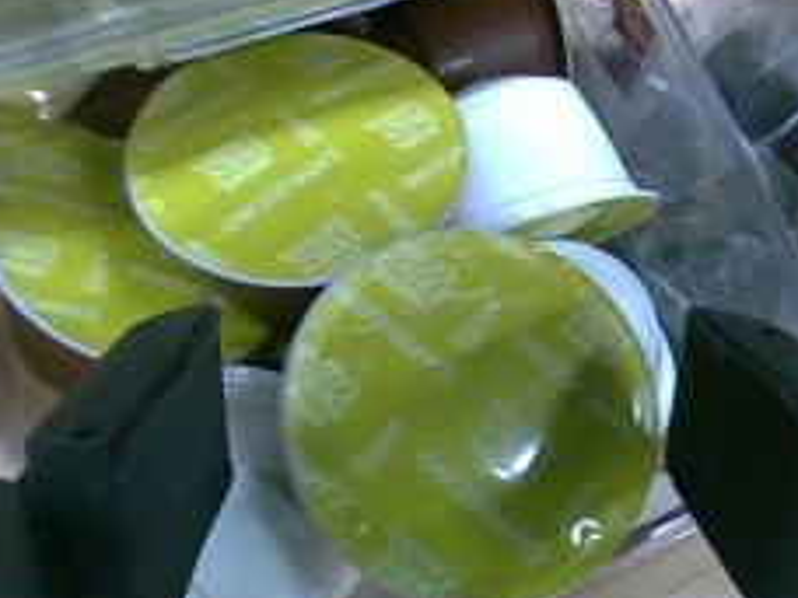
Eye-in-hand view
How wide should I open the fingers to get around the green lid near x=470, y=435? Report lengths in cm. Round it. 5cm
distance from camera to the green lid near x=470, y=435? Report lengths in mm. 102mm
